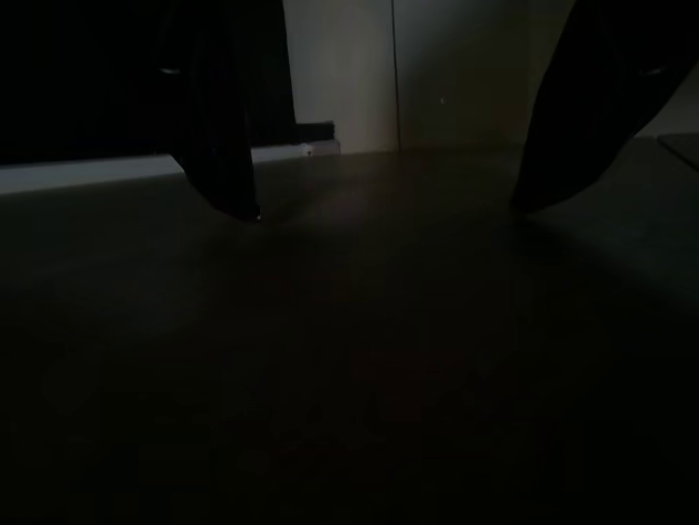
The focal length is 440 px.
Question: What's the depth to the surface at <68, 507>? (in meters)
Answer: Roughly 0.066 meters.

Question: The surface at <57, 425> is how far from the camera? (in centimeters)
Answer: Its depth is about 5.8 centimeters.

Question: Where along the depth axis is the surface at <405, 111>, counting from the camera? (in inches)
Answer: About 31.3 inches.

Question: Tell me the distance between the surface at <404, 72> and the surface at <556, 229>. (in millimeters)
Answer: Looks like 769 millimeters.

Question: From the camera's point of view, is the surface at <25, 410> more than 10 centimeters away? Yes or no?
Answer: No.

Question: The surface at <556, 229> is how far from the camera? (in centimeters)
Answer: It's about 9.6 centimeters away.

